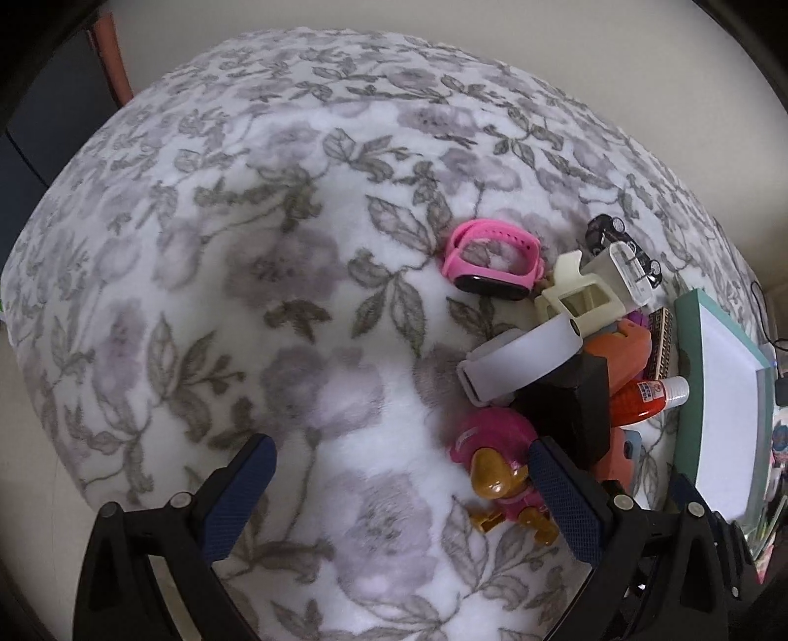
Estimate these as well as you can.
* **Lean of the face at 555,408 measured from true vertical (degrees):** 14
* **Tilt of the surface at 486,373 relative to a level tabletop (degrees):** 62
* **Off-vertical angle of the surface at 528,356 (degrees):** 67
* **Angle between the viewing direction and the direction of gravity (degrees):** 21
